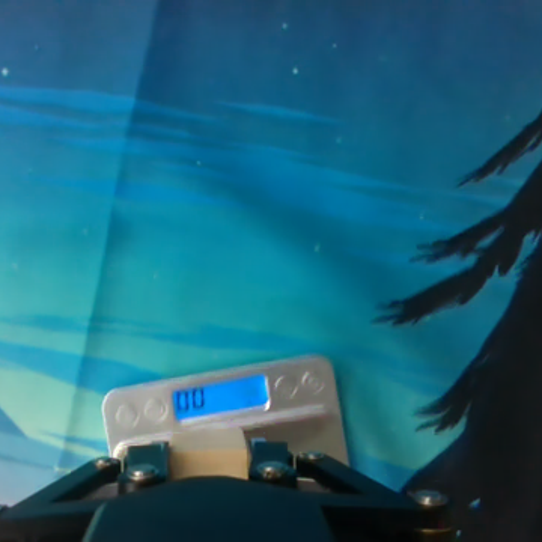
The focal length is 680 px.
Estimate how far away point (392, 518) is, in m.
0.12
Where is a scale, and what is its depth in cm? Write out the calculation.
Pixel: (273, 398)
Opposite edges: (103, 404), (339, 409)
Size in the image = √((339 − 103)² + (409 − 404)²) = 236 px
Physical size ≈ 10.6 cm
Depth = focal length × physical size ÷ size in the image = 680 × 10.6 ÷ 236 = 30.5 cm
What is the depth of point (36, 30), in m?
0.30
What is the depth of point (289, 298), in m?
0.31
